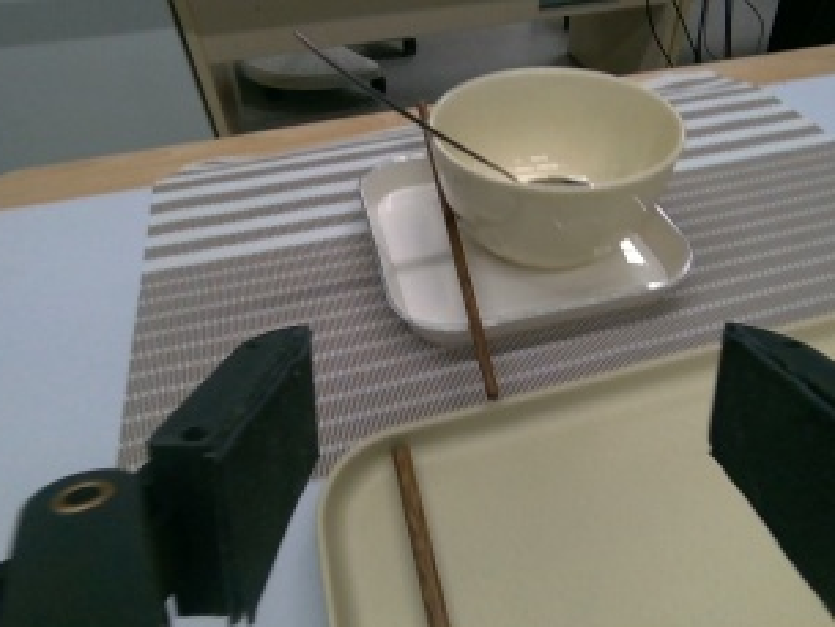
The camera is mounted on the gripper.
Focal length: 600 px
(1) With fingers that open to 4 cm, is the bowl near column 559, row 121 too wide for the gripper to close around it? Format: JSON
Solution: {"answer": true}
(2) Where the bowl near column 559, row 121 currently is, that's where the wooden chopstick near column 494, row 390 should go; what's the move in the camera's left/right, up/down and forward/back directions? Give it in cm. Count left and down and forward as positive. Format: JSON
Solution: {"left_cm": -4.3, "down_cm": -13.9, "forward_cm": 9.9}
